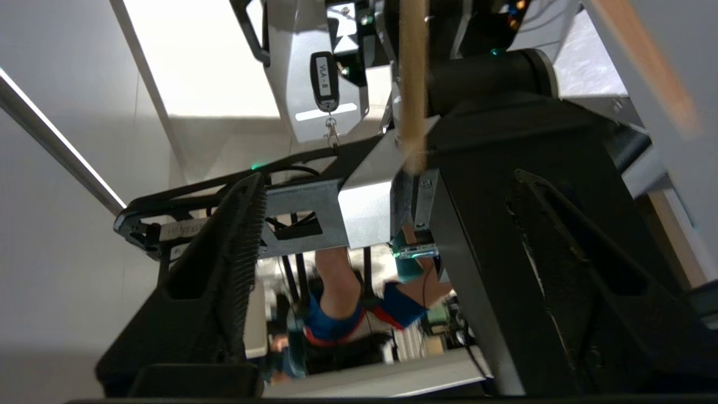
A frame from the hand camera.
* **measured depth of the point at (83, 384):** 47 centimeters
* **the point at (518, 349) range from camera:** 26 centimeters
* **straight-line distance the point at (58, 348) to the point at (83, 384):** 9 centimeters
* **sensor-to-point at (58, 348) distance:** 42 centimeters
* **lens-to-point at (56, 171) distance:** 44 centimeters
